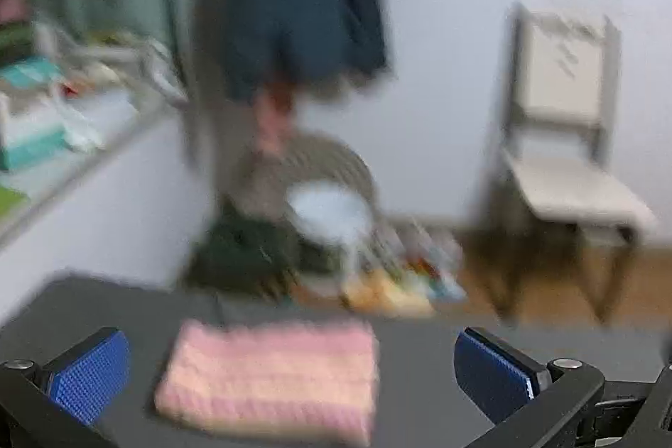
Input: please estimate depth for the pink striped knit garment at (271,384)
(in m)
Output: 0.647 m or so.
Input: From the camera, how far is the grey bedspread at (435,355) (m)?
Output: Looks like 0.764 m.
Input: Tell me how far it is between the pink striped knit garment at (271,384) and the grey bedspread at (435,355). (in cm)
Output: It's about 26.9 cm.
